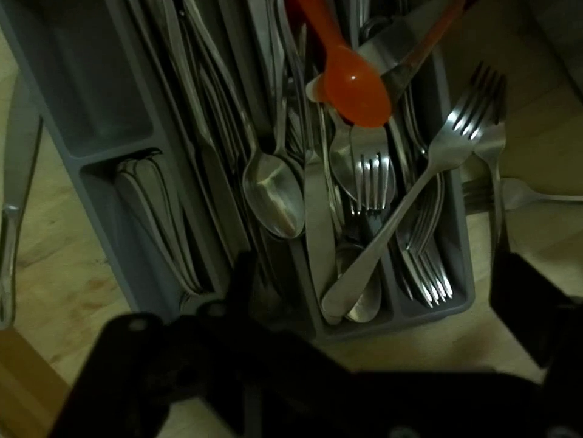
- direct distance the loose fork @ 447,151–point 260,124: 12.9 cm
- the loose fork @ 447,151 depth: 29.8 cm
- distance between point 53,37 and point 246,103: 14.1 cm
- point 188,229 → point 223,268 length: 4.0 cm
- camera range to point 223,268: 34.3 cm
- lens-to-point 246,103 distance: 30.3 cm
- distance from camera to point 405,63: 27.1 cm
